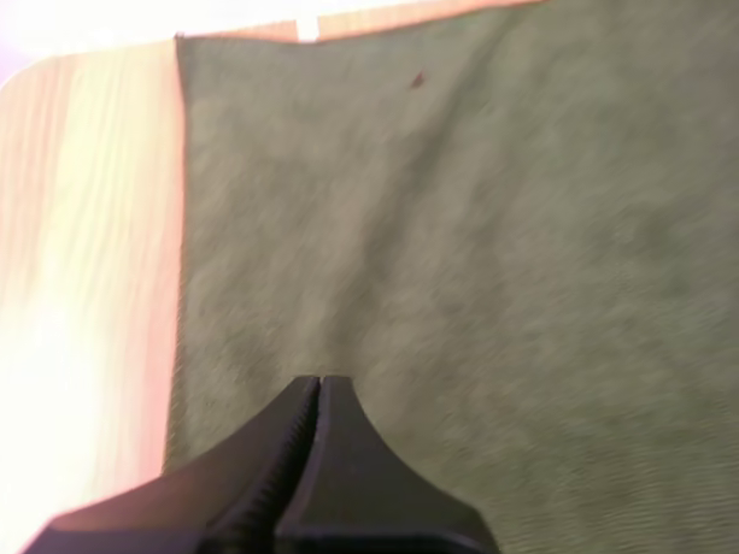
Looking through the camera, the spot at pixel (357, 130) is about 285 millimeters away.
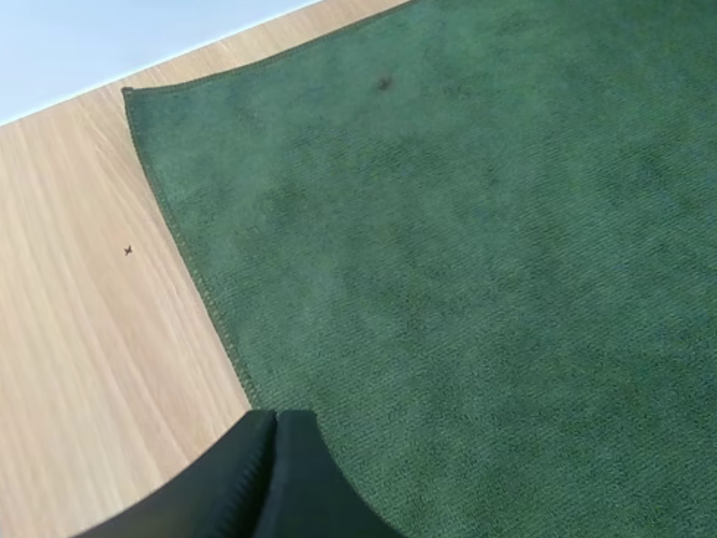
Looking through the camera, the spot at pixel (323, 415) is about 260 millimeters away.
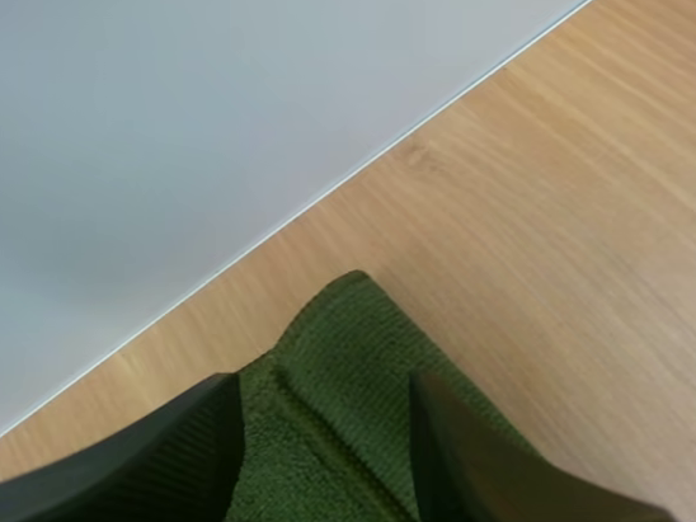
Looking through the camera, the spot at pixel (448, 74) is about 172 millimeters away.
